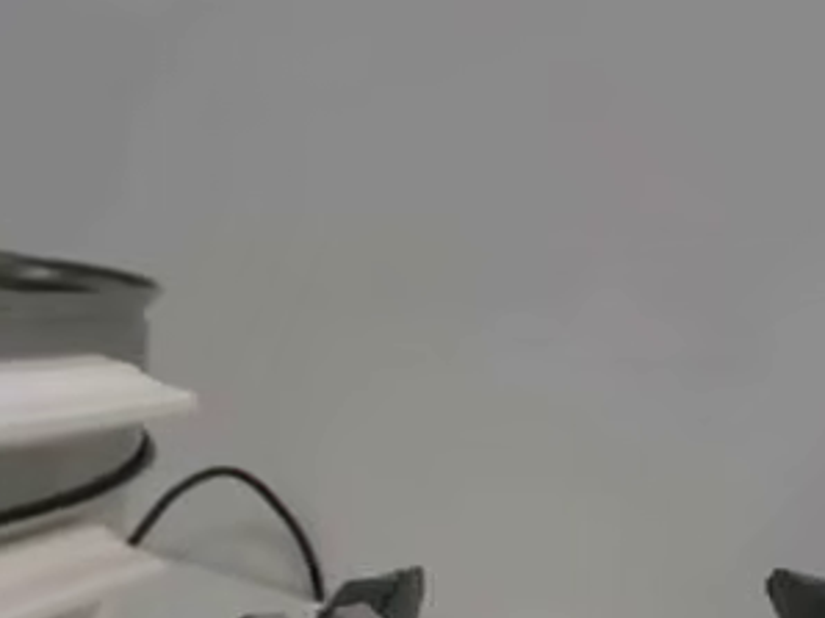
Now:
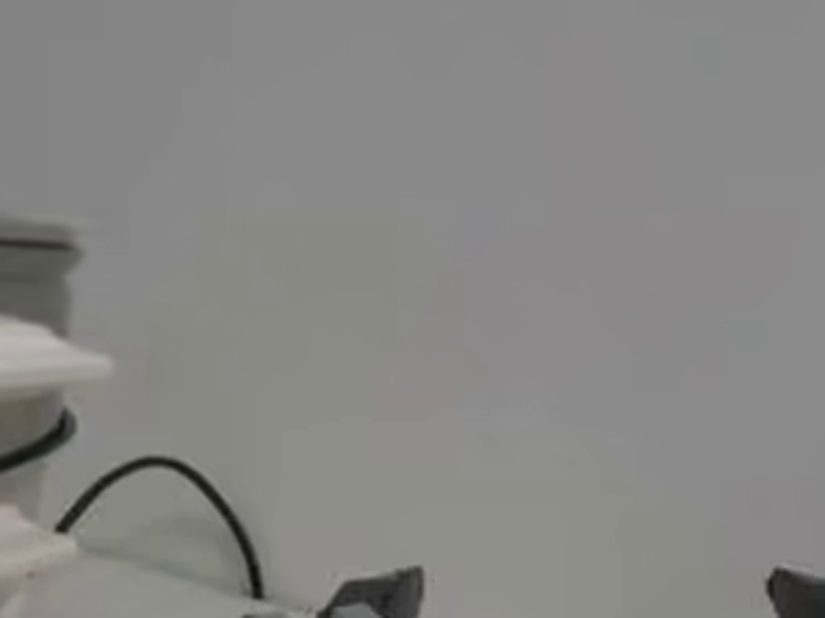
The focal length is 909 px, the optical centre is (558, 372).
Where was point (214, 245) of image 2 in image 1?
[271, 264]
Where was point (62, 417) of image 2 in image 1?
[143, 440]
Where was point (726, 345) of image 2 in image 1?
[764, 353]
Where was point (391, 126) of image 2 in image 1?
[437, 147]
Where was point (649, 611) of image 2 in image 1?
[693, 610]
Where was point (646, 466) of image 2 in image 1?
[688, 471]
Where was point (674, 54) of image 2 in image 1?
[708, 71]
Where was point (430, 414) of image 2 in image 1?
[479, 423]
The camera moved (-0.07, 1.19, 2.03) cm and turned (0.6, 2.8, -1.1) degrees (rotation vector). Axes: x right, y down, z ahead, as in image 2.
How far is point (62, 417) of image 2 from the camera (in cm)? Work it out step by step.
Same point in image 1: (143, 440)
Lens distortion: small
Corrected for the turn = (143, 440) rotated by (-0.6, -2.8, 1.1) degrees = (86, 443)
Disparity in y = 443 − 417 = 26 px
Pixels from centre = 443 − 372 = 71 px
Depth = (focal length × move down − pixels from centre × move ahead) / disparity = (909 × 1.19 − 71 × 2.03) / 26 = (1081.71 − 144.13) / 26 = 937.58 / 26 = 36.1 cm
